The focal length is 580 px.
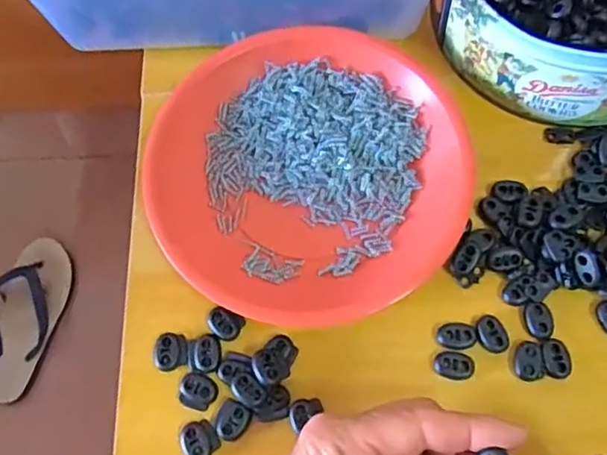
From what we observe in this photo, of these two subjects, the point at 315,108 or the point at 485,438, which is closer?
the point at 485,438

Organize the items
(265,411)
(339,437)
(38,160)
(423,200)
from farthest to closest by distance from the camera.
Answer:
(38,160) → (423,200) → (265,411) → (339,437)

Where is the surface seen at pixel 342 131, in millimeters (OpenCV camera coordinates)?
(25, -61, 373)

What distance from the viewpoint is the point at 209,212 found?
36.8 cm

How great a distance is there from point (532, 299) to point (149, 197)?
0.232m

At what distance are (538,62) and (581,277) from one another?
126mm

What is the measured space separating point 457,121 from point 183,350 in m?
0.215

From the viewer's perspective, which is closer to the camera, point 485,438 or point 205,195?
point 485,438

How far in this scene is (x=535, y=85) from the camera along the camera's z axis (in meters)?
0.354

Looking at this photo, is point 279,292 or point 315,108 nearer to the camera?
point 279,292

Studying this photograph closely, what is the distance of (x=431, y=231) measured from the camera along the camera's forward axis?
1.131 feet

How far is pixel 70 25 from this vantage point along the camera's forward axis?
0.394 m

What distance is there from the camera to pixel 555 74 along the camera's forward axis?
13.31 inches

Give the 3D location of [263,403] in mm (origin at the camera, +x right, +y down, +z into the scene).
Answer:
(-22, 98, 324)

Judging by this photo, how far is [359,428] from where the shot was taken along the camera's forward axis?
0.257 metres

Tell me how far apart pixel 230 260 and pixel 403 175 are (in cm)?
12.1

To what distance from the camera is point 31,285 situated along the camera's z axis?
0.812 meters

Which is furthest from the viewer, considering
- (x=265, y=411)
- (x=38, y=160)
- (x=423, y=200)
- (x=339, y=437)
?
(x=38, y=160)

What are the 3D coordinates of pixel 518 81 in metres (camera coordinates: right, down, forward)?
(0.132, -0.089, 0.357)

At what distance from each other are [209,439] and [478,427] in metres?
0.148

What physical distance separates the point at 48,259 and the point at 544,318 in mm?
741

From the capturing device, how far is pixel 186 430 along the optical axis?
0.323m

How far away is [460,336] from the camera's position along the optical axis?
334 millimetres
